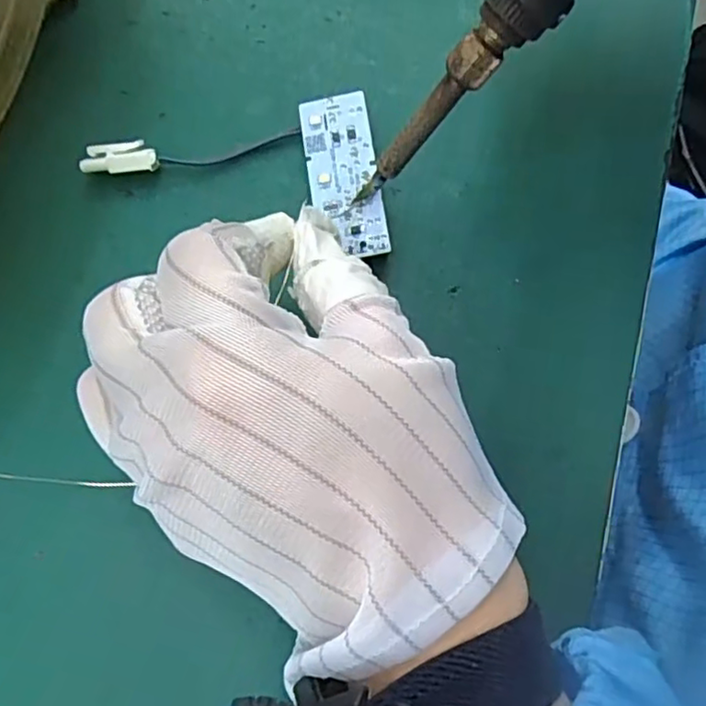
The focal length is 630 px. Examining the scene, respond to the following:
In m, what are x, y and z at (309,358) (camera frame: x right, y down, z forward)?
(-0.010, 0.001, 0.138)

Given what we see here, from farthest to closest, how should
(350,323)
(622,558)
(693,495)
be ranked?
(622,558)
(693,495)
(350,323)

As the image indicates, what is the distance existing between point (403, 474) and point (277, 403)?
1.20 inches

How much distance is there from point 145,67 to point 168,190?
56 millimetres

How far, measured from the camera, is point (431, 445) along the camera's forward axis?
13.9cm

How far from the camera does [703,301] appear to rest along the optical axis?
23.9cm

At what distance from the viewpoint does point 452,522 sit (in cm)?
13.5

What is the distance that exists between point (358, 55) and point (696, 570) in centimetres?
22.0

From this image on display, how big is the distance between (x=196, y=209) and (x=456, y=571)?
158 millimetres

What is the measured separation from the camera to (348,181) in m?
0.220

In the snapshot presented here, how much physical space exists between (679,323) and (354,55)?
21.5 cm

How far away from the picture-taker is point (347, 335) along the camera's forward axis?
150 mm

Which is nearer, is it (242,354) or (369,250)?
(242,354)

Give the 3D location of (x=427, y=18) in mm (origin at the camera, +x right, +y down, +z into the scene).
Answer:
(30, -133, 251)

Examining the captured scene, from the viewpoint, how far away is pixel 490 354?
0.708 feet

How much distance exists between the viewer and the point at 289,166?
230 millimetres

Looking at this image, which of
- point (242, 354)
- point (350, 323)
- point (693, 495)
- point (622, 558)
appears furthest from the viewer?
point (622, 558)

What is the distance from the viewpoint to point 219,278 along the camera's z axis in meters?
0.143

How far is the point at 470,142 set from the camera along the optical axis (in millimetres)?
234

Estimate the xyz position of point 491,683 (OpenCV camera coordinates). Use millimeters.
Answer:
(29, 69, 131)

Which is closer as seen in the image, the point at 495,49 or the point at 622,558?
the point at 495,49

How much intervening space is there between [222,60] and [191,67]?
0.013 m

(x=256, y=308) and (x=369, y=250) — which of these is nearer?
(x=256, y=308)
